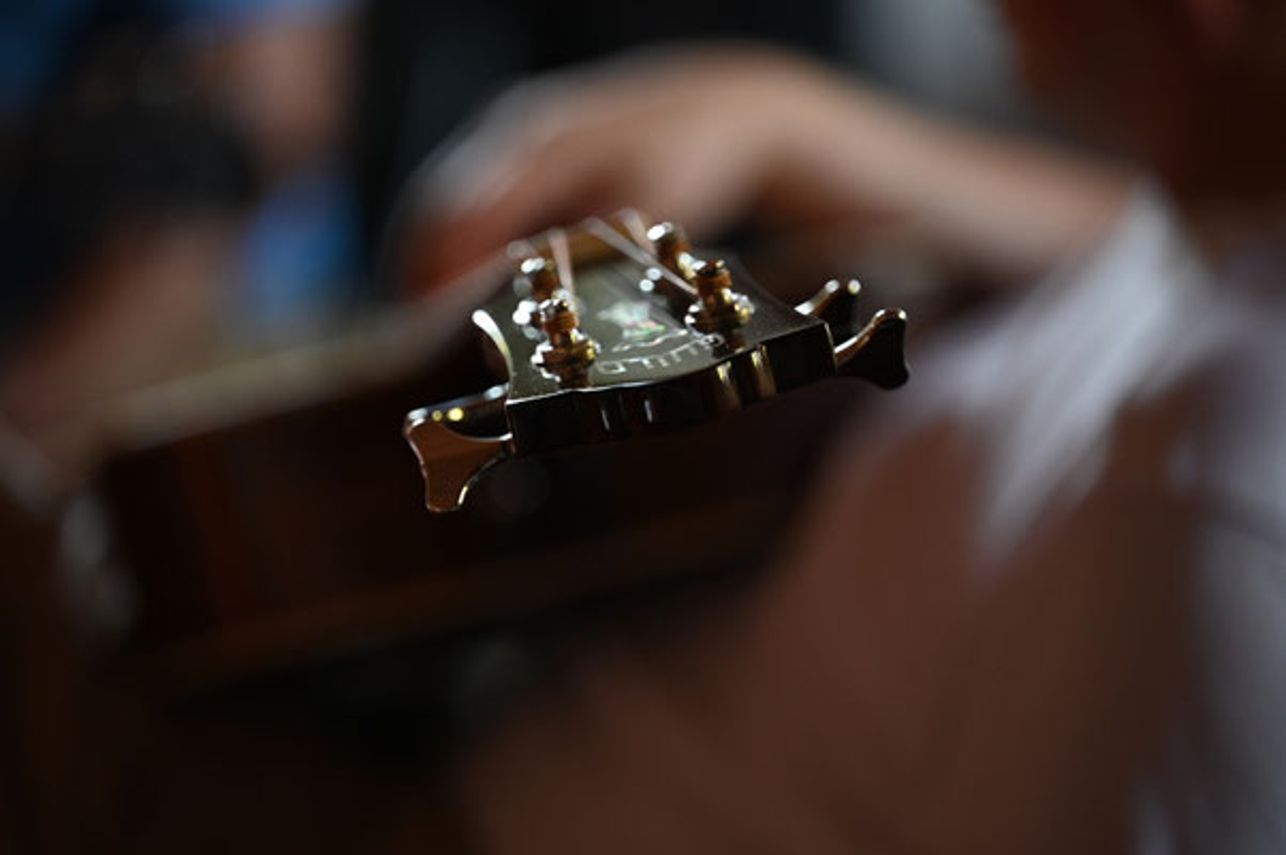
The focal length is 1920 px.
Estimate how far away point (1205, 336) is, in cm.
50.1
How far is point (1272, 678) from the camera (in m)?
0.43
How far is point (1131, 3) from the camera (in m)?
0.51
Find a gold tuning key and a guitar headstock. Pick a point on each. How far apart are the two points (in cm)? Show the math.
Gold tuning key: pixel (458, 445), depth ≈ 35.3 cm
Guitar headstock: pixel (633, 349), depth ≈ 36.5 cm
Difference across the image ≈ 3.7 cm
Depth difference = 36.5 - 35.3 = 1.2 cm
Straight-line distance = √(difference across the image² + depth difference²) = √(3.7² + 1.2²) = 3.9 cm
